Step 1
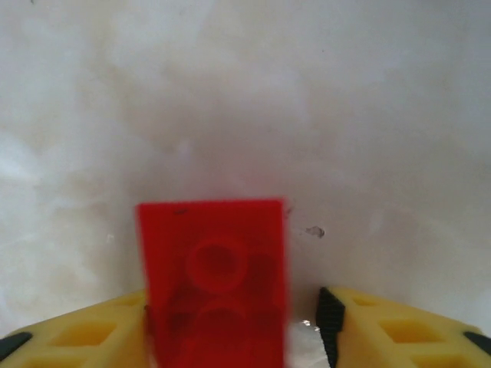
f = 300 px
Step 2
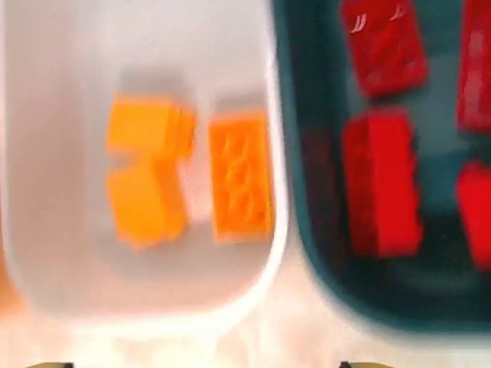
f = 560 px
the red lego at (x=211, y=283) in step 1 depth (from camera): 7.2 centimetres
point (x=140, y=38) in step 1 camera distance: 8.0 centimetres
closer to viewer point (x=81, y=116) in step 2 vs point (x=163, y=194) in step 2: point (x=163, y=194) in step 2
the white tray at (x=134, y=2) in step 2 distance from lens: 35.6 centimetres
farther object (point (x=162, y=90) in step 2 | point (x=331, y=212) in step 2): point (x=162, y=90) in step 2
